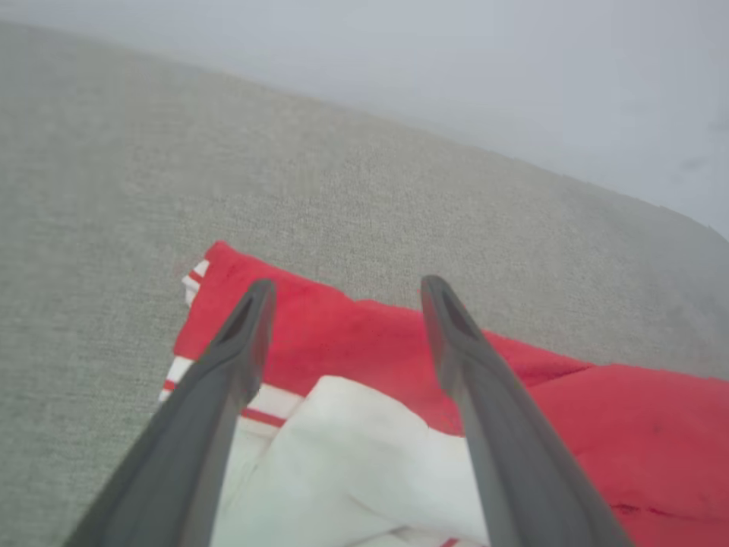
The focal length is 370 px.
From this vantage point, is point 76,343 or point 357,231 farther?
point 357,231

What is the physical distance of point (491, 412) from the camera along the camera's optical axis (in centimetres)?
6.7

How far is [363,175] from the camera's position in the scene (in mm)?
304

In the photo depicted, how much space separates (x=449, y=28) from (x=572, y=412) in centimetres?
49.0

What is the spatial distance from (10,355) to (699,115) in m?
0.90

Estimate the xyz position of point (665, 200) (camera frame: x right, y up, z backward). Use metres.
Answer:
(0.625, 0.152, -0.748)

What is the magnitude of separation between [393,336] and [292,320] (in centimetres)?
5.4

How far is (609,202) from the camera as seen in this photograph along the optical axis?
43.8cm

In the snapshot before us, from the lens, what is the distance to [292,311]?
0.19 meters

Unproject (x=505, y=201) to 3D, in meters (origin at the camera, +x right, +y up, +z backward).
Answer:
(0.134, 0.069, -0.350)

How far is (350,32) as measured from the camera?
481mm

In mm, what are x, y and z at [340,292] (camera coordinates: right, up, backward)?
(-13, -10, -210)

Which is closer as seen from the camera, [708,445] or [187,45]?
[708,445]

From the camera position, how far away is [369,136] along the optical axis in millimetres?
352

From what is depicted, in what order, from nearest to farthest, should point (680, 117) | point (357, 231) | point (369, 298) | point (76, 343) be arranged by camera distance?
point (76, 343) → point (369, 298) → point (357, 231) → point (680, 117)

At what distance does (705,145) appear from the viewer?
25.47 inches

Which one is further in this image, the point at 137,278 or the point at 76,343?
the point at 137,278

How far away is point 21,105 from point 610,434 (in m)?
0.43

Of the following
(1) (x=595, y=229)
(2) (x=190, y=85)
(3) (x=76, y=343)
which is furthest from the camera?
(1) (x=595, y=229)

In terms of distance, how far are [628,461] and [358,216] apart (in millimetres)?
229

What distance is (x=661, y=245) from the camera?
409mm

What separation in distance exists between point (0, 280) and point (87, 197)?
62 millimetres

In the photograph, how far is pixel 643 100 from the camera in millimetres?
576
